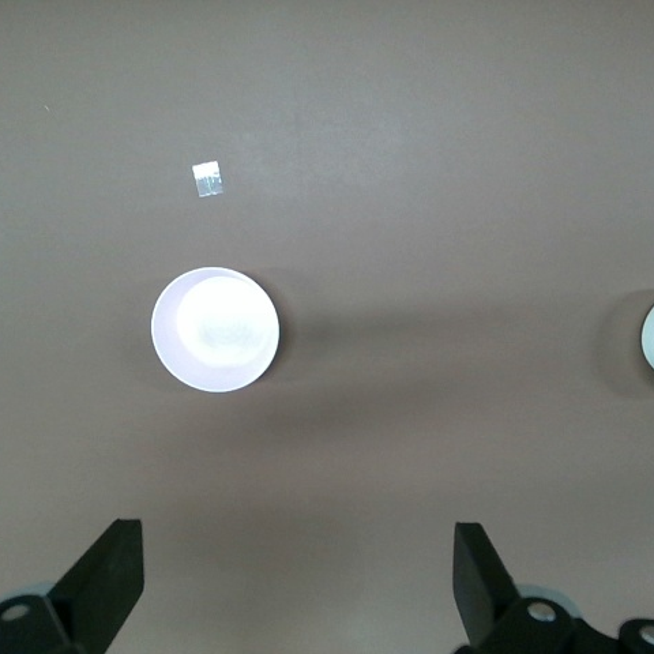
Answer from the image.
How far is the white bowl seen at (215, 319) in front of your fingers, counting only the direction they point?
37.0 cm
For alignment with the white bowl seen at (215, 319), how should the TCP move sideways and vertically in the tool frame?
10.9 cm to the left, then 4.3 cm up
